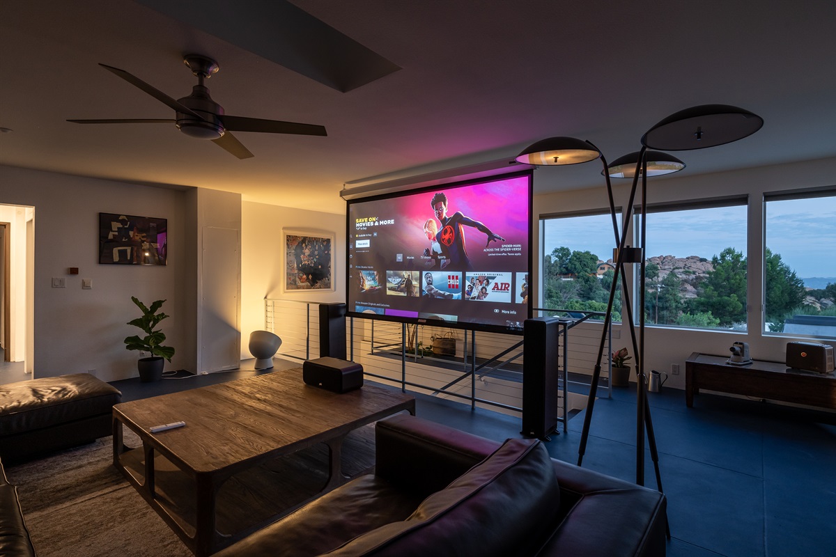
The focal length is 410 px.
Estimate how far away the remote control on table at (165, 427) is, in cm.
212.5
